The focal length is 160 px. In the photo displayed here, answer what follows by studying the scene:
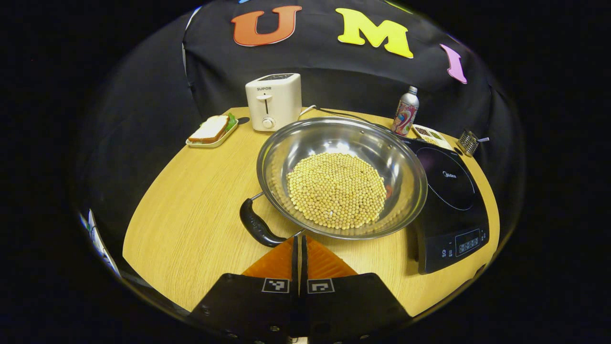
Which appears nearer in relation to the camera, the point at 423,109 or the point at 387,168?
the point at 387,168

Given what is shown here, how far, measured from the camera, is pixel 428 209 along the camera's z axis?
173 millimetres

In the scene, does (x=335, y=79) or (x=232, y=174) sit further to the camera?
(x=335, y=79)

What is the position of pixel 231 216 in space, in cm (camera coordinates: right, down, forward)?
(-11.8, 7.7, 21.7)

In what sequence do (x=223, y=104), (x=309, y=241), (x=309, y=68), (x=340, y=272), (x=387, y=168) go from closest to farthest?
1. (x=340, y=272)
2. (x=309, y=241)
3. (x=387, y=168)
4. (x=309, y=68)
5. (x=223, y=104)

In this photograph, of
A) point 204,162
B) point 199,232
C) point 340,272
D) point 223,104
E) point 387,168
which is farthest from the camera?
point 223,104

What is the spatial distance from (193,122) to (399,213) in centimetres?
86.1

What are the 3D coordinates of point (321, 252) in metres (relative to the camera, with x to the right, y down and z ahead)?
(0.014, 0.073, 0.111)

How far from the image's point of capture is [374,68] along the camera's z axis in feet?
1.411

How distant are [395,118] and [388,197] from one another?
12.50 inches

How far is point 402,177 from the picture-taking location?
0.224 metres

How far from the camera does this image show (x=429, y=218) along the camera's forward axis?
0.532ft

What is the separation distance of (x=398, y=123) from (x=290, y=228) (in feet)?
1.428

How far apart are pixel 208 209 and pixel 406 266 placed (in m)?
0.339

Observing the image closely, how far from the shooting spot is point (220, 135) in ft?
1.142

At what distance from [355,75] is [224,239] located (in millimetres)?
715

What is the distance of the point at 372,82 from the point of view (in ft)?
1.586

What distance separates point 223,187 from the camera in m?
0.257

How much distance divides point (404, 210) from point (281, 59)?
2.227 ft

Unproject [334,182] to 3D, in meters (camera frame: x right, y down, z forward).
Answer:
(0.049, 0.015, 0.247)

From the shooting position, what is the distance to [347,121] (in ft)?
0.910

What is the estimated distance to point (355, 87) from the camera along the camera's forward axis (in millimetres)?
515

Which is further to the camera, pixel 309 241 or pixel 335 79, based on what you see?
pixel 335 79
